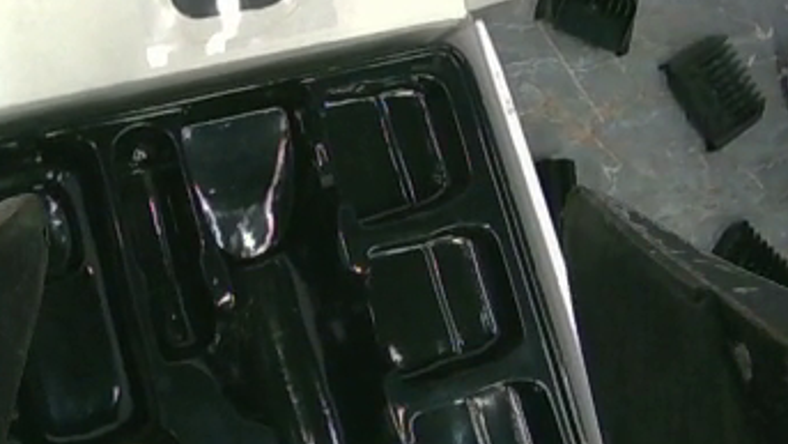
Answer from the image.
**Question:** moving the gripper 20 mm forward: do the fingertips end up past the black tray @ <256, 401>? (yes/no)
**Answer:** no

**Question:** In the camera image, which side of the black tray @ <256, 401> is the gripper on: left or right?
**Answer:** right

